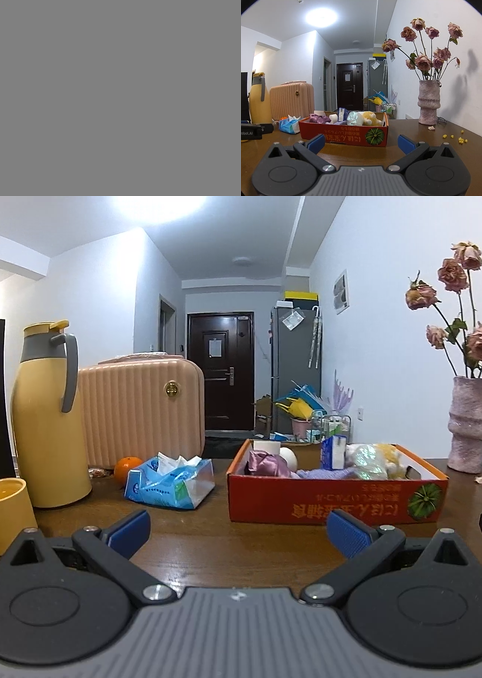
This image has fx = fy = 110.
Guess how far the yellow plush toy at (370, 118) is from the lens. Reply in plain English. The z-distance from the camera to the yellow plush toy at (370, 118) is 43.0 cm.
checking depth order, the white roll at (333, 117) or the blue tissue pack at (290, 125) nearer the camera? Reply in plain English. Weighing the white roll at (333, 117) against the blue tissue pack at (290, 125) for camera distance, the nearer is the blue tissue pack.
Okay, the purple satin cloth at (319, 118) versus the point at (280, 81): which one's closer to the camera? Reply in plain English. Of the purple satin cloth at (319, 118) and the point at (280, 81), the shallower in depth is the purple satin cloth at (319, 118).
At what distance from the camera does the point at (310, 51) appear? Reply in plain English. From the viewpoint of this photo, the point at (310, 51) is 253.6 cm away.
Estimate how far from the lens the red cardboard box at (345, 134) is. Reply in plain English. The red cardboard box at (345, 134) sits 35.3 cm from the camera.
